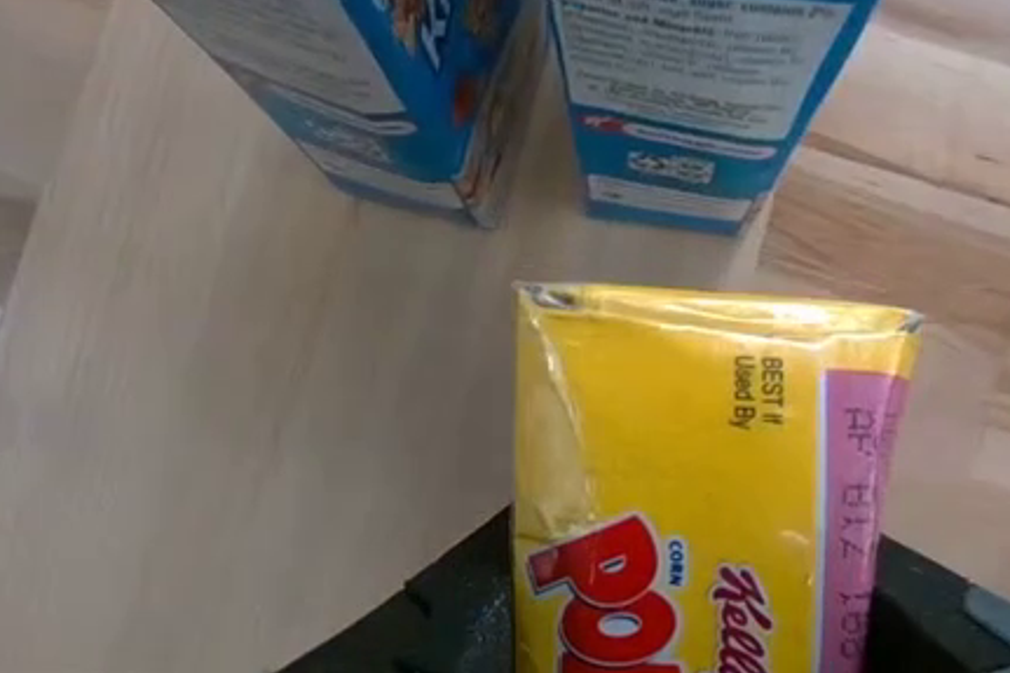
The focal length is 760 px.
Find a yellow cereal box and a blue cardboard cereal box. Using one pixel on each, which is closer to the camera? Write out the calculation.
Yellow cereal box: pixel (713, 402), depth ~ 7.2 cm
Blue cardboard cereal box: pixel (704, 50), depth ~ 10.2 cm
Depths: 7.2 < 10.2
Answer: yellow cereal box
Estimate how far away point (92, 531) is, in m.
0.204
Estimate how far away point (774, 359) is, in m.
0.072
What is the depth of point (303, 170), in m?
0.209
